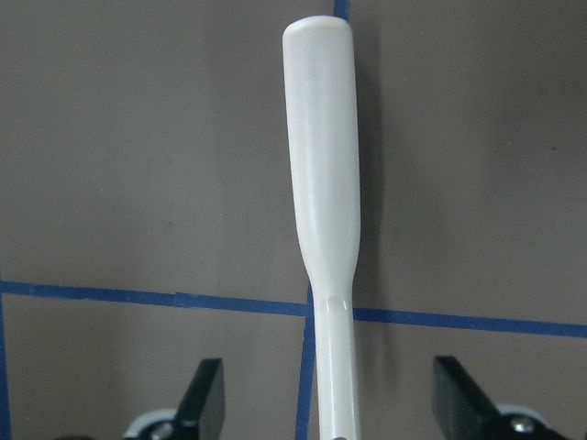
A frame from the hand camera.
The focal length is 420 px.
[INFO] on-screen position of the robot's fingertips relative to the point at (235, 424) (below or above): above
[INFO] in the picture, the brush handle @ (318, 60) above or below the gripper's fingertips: above
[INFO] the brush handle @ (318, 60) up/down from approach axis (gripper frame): up 138 mm
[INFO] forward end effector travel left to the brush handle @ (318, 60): 82 mm
